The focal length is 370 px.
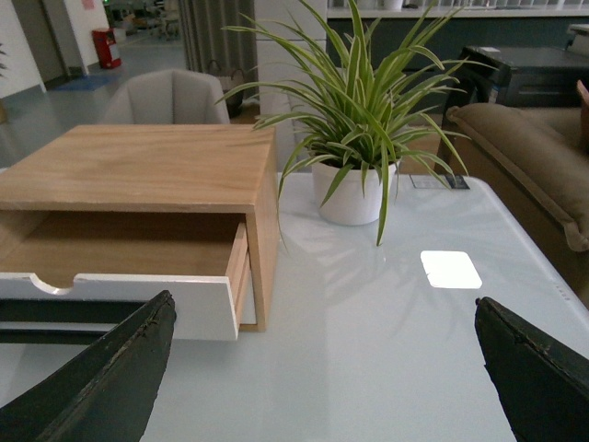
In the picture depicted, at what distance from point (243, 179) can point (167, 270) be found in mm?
143

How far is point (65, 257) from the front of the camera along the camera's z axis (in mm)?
457

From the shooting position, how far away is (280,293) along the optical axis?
590 mm

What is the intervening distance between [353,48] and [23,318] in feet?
1.842

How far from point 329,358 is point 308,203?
0.415m

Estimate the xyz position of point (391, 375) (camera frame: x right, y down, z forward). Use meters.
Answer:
(0.124, 0.192, 0.466)

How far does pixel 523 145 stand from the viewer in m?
1.292

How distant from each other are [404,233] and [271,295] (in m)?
0.317

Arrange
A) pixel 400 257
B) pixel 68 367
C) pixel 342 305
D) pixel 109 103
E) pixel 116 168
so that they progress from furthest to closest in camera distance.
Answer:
pixel 109 103 > pixel 400 257 > pixel 342 305 > pixel 116 168 > pixel 68 367

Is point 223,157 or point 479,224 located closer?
point 223,157

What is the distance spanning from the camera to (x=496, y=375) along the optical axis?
0.293ft

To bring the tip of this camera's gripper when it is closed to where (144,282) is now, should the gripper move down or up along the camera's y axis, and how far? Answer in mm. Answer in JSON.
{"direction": "down", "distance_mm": 27}

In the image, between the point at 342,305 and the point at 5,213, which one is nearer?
the point at 5,213

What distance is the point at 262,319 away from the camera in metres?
0.504

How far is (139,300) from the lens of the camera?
32.9cm

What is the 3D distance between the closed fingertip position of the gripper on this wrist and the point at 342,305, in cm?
48.2

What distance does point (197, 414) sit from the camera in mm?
422

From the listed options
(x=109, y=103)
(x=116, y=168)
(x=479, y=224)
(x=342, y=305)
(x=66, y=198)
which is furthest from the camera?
(x=109, y=103)

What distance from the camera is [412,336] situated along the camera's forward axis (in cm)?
51.6

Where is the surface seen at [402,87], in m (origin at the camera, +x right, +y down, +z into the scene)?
(0.184, -0.235, 0.625)

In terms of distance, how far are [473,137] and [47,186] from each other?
1.589 m

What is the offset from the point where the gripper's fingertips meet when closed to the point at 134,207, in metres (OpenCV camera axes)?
(-0.186, -0.042, 0.307)

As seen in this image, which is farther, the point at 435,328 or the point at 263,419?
the point at 435,328

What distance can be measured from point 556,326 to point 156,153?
633mm

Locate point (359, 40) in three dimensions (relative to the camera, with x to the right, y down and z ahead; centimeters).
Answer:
(10.2, -29.2, 57.7)

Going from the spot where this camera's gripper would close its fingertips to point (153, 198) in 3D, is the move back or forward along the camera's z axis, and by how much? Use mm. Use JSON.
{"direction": "forward", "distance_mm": 311}

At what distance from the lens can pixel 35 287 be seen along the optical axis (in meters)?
0.327
